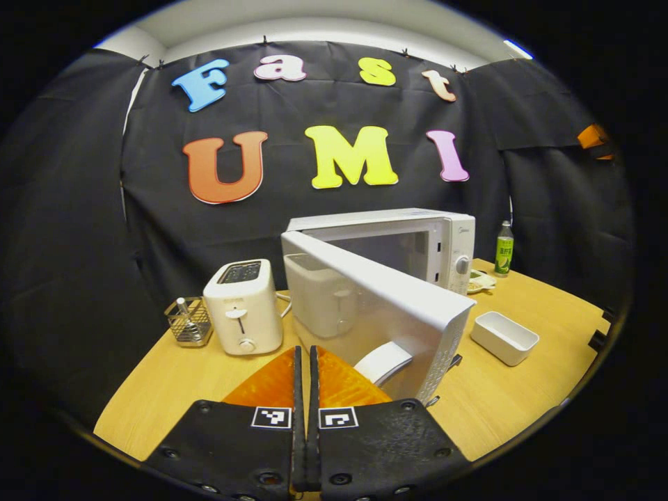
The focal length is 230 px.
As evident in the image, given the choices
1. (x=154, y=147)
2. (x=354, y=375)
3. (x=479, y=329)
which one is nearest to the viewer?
(x=354, y=375)

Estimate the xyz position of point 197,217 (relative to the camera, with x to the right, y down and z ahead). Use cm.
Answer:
(-45.4, -13.0, 64.0)

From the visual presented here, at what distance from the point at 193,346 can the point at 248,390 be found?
1.299 feet

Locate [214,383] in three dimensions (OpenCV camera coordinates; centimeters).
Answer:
(-18.5, 24.5, 25.8)

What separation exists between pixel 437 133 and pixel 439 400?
1.07 meters

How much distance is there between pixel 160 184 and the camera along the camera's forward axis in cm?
57.1

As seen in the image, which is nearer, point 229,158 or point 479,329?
point 479,329

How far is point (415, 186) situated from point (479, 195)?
36.8 centimetres

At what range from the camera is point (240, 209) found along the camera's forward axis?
68.4 centimetres

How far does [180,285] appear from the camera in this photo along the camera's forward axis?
0.66 m

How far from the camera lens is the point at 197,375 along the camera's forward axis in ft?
0.88

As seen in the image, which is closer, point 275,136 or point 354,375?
point 354,375

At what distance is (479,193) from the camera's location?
873mm

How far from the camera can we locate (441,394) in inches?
9.00

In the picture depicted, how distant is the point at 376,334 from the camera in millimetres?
150

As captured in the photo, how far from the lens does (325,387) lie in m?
0.09

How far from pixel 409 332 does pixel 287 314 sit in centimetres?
42.9

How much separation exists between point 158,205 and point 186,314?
0.52m

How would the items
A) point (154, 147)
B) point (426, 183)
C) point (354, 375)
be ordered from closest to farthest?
point (354, 375) → point (154, 147) → point (426, 183)

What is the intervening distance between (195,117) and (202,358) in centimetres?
89.2

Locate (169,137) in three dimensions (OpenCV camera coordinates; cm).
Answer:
(-59.2, -48.8, 55.1)

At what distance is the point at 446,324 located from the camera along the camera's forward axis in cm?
9.6

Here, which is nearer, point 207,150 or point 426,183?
point 207,150
